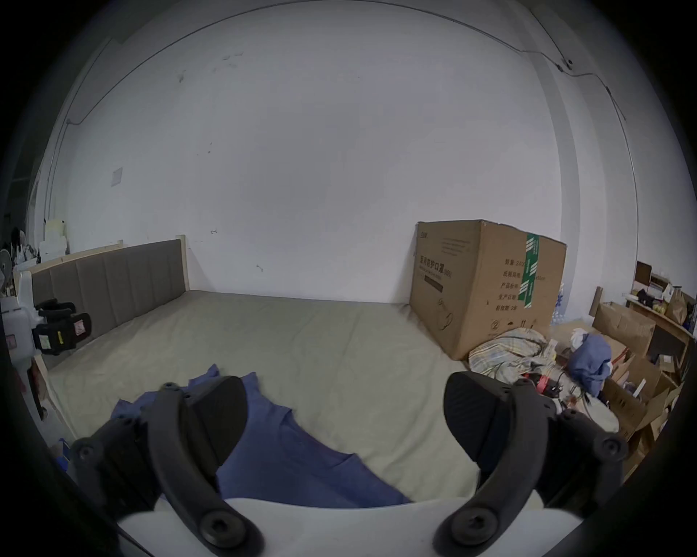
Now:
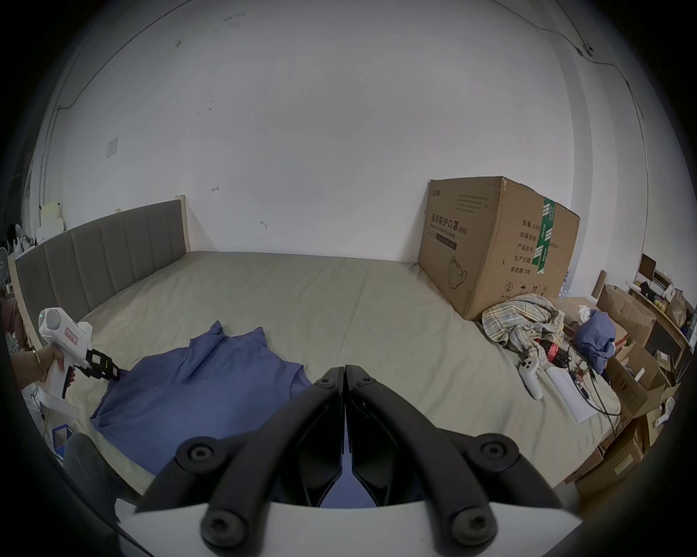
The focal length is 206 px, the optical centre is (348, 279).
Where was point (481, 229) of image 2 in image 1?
[464, 273]
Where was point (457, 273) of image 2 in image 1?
[444, 314]
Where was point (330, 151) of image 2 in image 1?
[322, 198]
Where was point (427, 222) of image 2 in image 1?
[416, 263]
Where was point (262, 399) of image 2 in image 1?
[253, 437]
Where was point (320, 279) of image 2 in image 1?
[312, 324]
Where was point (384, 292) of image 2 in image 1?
[373, 336]
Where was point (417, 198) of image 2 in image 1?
[406, 241]
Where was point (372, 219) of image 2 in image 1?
[363, 263]
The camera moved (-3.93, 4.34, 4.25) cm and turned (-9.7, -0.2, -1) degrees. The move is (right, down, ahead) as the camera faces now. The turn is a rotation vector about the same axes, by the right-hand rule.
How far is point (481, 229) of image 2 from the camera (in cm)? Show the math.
Same point in image 1: (464, 273)
Lens distortion: too large to triangulate
Depth ≈ 58.2 cm
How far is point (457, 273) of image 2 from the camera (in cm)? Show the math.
Same point in image 1: (444, 314)
Lens distortion: too large to triangulate
Depth ≈ 73.1 cm
